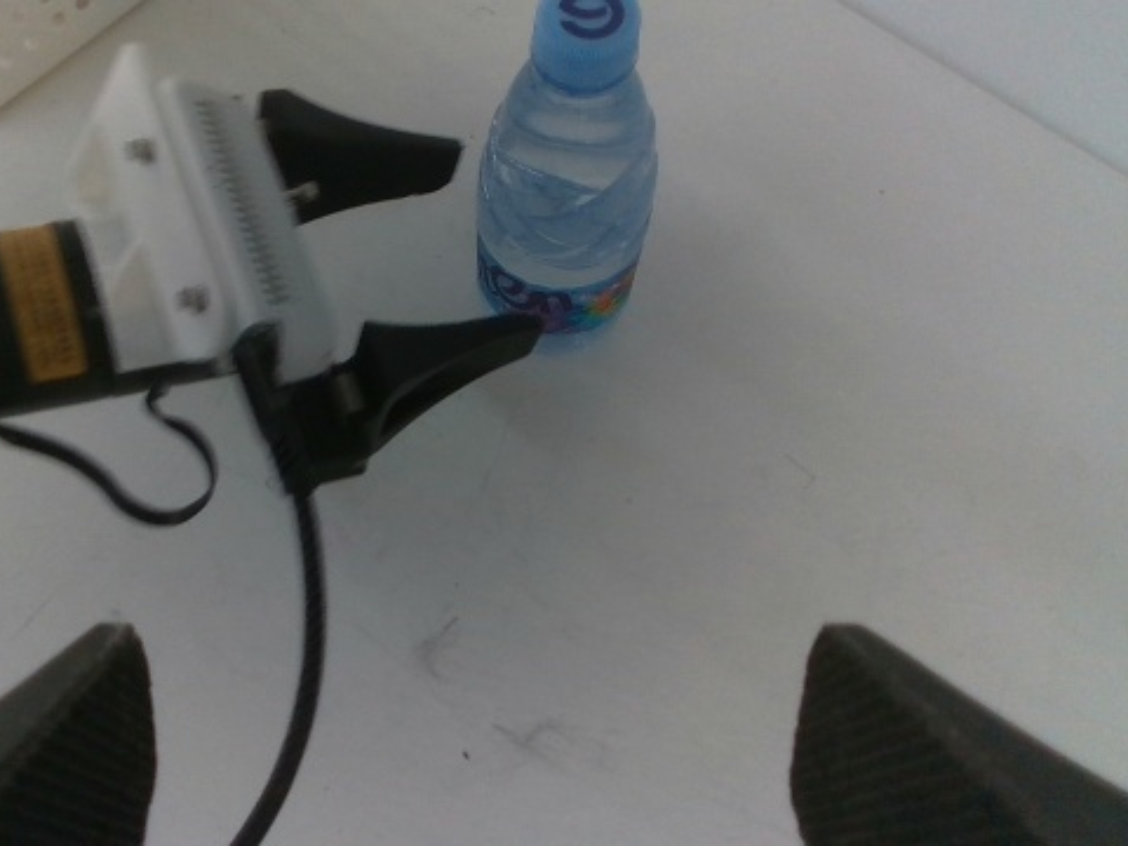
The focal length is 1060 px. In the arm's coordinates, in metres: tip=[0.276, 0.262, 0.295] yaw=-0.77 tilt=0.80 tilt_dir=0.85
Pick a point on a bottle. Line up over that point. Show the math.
Bottle: pixel (569, 200)
Going straight down, the gripper lands: below the image
Offset right in the image ≈ 0.034 m
Offset up in the image ≈ 0.190 m
Image right, in the arm's axes = (cos(yaw), sin(yaw)) = (cos(-0.77), sin(-0.77)) = (0.718, -0.696)
Image up, in the arm's axes = (-sin(yaw), cos(yaw)) = (0.696, 0.718)
Move = offset right × image right + offset up × image up = 0.034 × (0.718, -0.696) + 0.190 × (0.696, 0.718) = (0.157, 0.113) m
Target = tip + move = (0.276, 0.262) + (0.157, 0.113) = (0.433, 0.375) m
Distance to move = √(0.157² + 0.113²) = 0.193 m
Lined up to begin with (within 0.02 m)? 0.193 ≥ 0.02, so no
